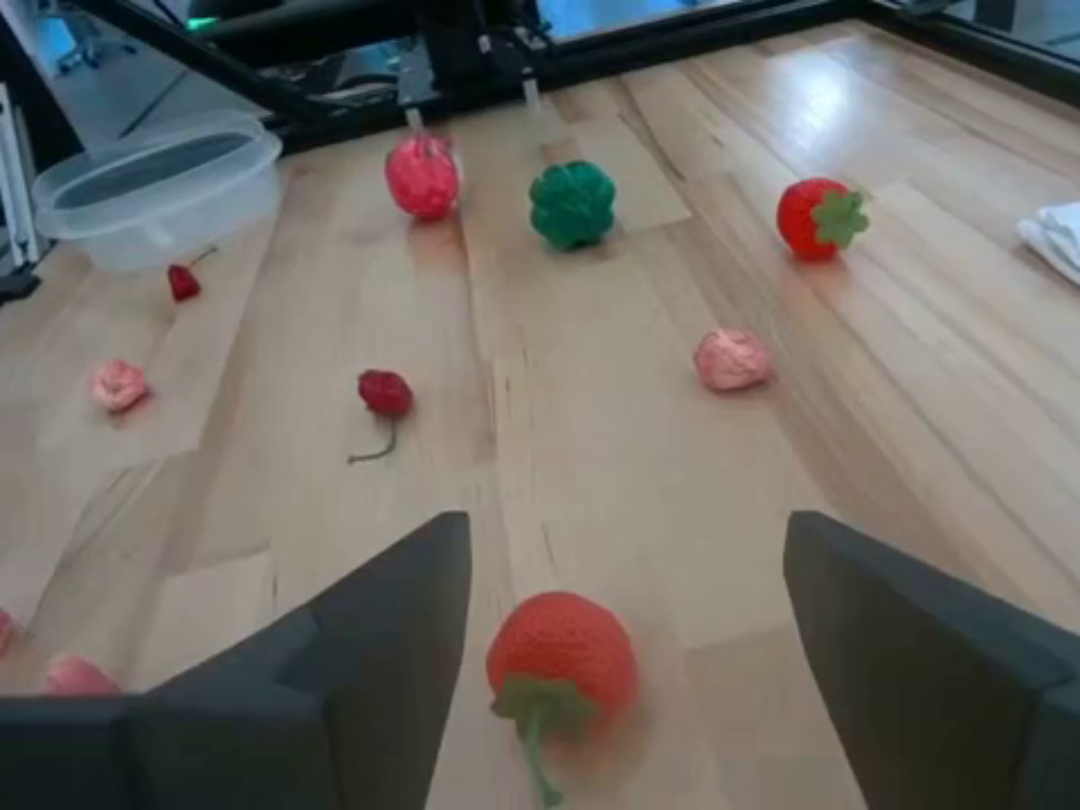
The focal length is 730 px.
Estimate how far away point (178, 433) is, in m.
0.35
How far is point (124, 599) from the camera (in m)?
0.27
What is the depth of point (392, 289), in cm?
42.4
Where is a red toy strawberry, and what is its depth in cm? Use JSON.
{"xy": [824, 221], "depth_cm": 34.5}
